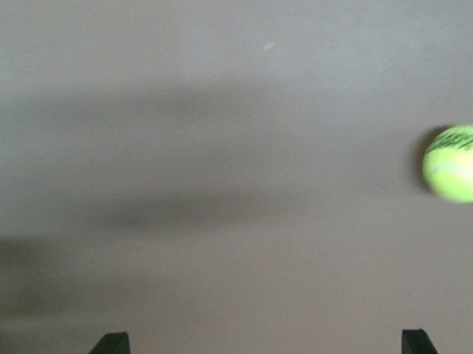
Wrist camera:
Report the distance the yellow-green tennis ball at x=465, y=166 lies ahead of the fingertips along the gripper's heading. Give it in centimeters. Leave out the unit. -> 22.6
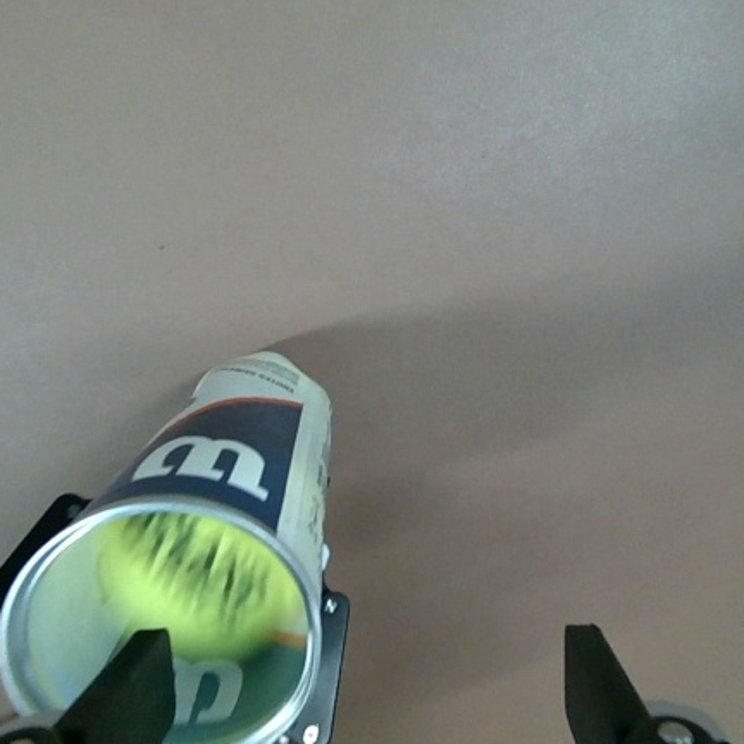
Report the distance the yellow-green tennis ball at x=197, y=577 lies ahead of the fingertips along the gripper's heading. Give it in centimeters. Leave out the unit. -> 1.8
